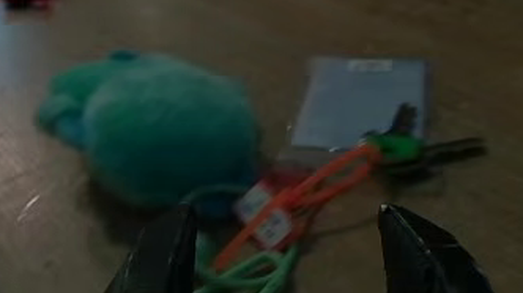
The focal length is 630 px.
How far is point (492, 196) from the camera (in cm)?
23.7
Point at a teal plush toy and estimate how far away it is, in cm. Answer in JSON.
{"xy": [166, 128], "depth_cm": 21.9}
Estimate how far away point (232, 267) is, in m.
0.21
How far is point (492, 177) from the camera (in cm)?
24.6
